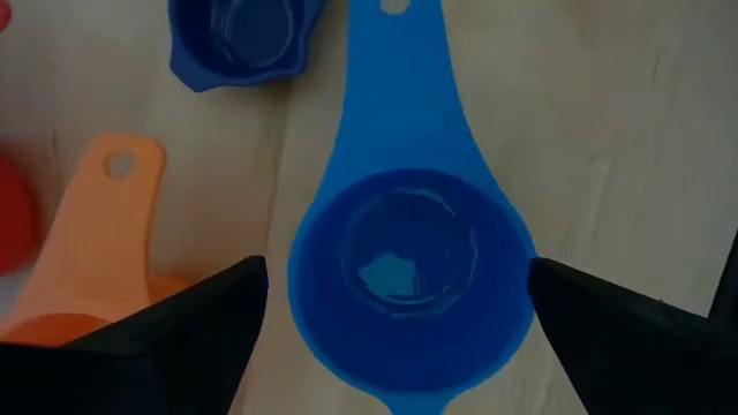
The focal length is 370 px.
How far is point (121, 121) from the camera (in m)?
0.17
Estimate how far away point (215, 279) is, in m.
0.09
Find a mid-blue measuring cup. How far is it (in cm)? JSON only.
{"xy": [413, 251], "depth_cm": 16.1}
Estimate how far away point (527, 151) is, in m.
0.16
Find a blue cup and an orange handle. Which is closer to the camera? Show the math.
Blue cup: at (239, 38), depth ≈ 15.2 cm
Orange handle: at (88, 277), depth ≈ 12.2 cm
Comparison: 12.2 < 15.2
Closer: orange handle
